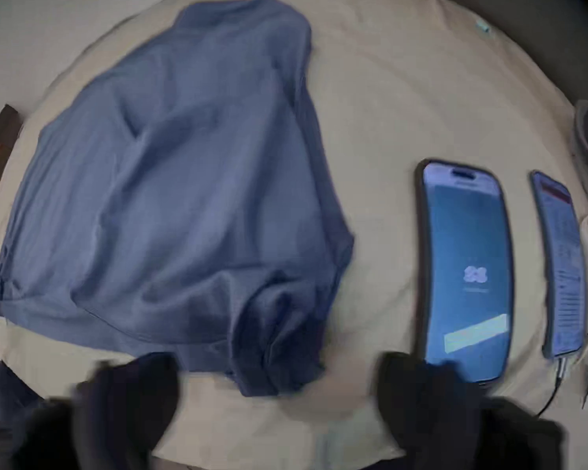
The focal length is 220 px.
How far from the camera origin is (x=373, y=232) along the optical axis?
129 mm

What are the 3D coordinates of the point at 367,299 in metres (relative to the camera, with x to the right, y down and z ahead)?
(0.042, 0.036, 0.119)

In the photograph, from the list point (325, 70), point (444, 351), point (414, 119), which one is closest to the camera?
point (444, 351)

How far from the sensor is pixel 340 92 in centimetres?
16.1

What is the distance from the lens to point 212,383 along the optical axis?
115 millimetres

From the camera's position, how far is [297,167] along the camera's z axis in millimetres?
146

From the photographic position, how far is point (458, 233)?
12.0 cm

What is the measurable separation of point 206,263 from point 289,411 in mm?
105

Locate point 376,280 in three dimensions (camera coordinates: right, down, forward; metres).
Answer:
(0.048, 0.025, 0.122)

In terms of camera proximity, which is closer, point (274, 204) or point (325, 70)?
point (274, 204)

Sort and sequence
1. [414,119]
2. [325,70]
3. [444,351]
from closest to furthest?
1. [444,351]
2. [414,119]
3. [325,70]

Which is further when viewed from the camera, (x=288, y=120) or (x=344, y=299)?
(x=288, y=120)

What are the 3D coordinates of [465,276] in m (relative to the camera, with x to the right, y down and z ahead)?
(0.109, 0.023, 0.114)

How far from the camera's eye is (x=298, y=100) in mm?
161

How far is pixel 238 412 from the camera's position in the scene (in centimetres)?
10.8

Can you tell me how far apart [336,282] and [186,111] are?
0.18 metres

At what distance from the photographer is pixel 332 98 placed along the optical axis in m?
0.16

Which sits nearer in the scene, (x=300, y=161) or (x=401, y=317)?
(x=401, y=317)

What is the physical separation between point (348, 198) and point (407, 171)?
0.158 feet

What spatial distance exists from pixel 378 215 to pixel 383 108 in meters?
0.09

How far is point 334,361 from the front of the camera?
11.4 centimetres

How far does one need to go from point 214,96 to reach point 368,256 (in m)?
0.18

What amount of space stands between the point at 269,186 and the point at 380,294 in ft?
0.32
